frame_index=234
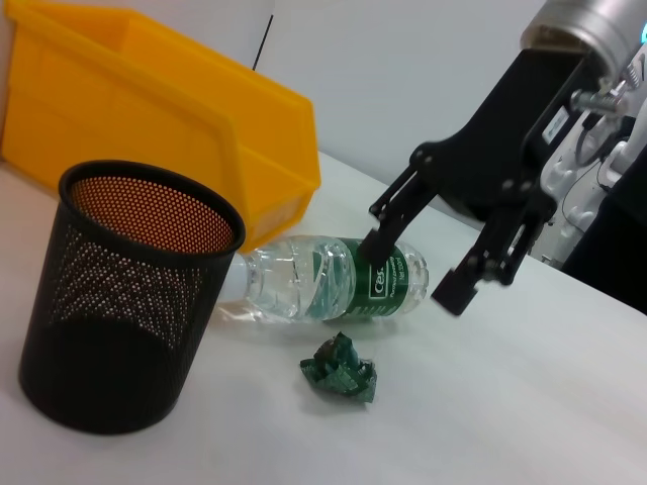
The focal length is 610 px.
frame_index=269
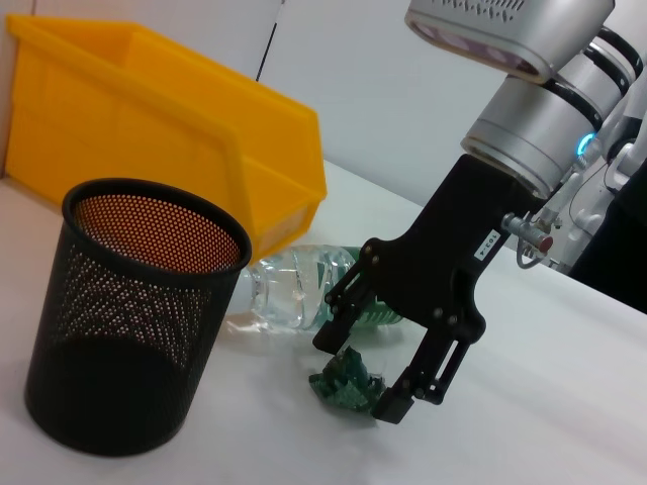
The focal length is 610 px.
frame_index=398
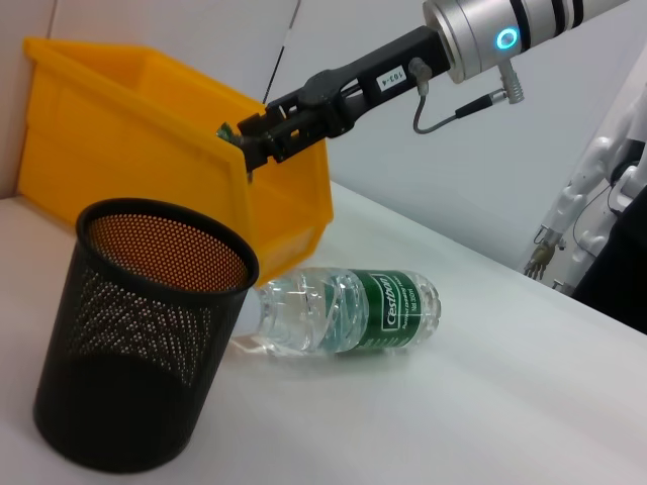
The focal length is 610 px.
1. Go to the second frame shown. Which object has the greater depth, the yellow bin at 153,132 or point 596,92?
The yellow bin at 153,132
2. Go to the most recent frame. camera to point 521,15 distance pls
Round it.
17in
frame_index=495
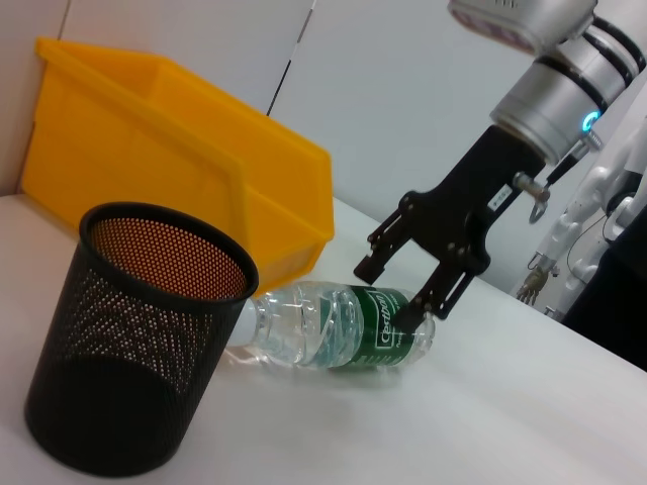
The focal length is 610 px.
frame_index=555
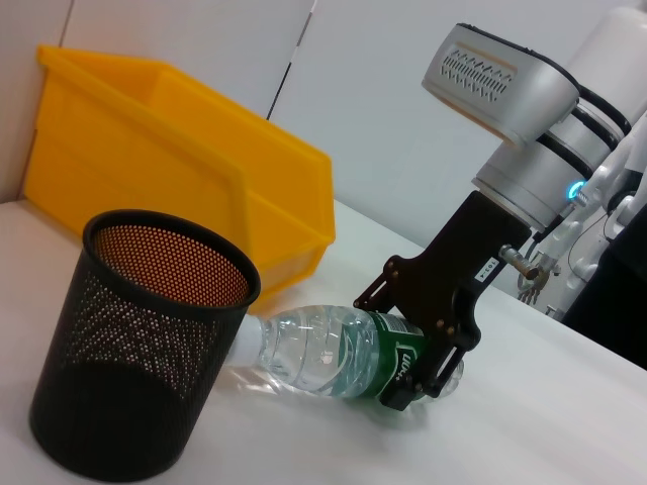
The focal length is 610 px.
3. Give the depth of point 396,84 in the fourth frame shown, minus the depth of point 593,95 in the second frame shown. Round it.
18in
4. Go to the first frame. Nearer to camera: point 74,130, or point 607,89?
Point 607,89
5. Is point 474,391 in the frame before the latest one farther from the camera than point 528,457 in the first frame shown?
Yep
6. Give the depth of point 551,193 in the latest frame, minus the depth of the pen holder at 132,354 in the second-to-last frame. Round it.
4in
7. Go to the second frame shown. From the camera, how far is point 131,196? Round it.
12in
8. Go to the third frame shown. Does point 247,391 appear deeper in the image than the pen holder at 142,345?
Yep
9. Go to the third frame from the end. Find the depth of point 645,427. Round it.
21in
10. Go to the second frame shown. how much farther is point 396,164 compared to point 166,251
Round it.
20in
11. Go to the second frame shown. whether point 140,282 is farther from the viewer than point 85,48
Nope
